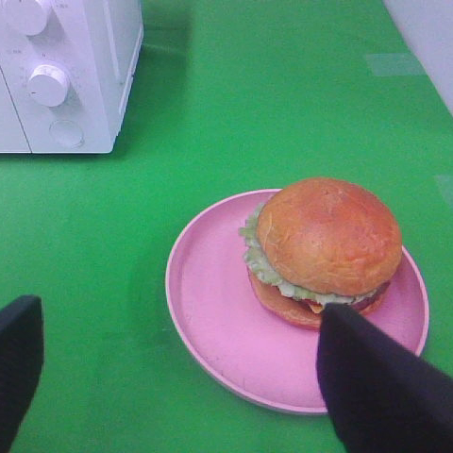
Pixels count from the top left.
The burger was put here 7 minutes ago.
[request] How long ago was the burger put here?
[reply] The burger was put here 7 minutes ago.
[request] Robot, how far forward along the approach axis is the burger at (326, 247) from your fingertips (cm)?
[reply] 18.7cm
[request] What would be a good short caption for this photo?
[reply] A burger sits on a pink plate on a green surface.
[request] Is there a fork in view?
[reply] No, there isn't.
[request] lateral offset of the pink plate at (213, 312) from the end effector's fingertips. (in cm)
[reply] Right by 2.8cm
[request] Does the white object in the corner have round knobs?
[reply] Yes, it has round knobs on its front.
